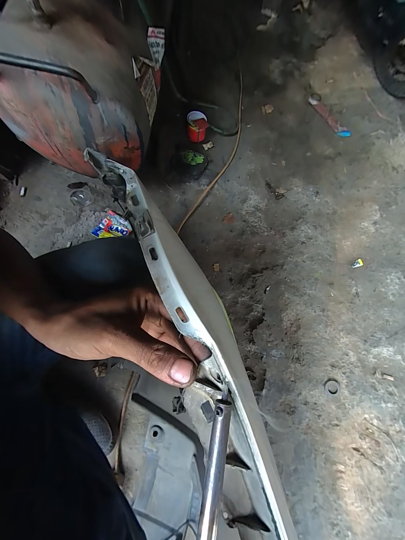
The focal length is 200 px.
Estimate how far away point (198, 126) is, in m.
0.724
